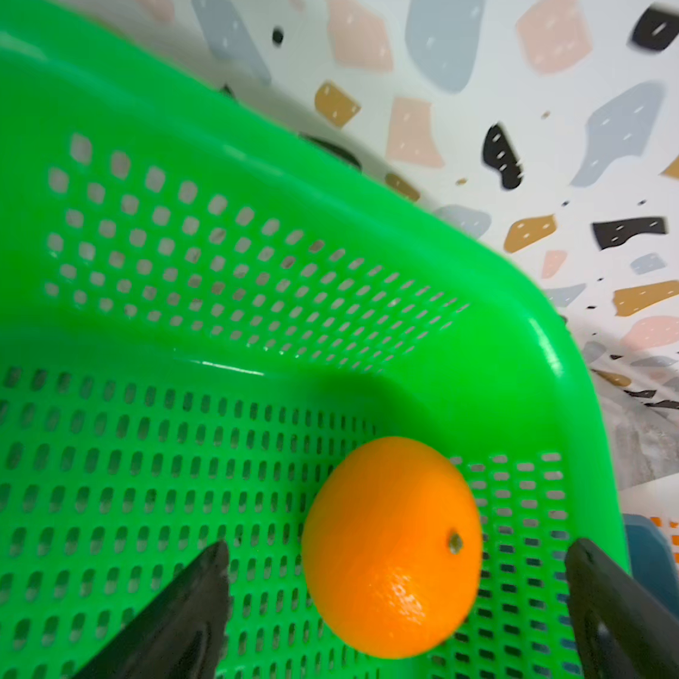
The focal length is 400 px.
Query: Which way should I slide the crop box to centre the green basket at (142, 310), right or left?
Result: left
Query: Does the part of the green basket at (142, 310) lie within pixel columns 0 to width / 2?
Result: yes
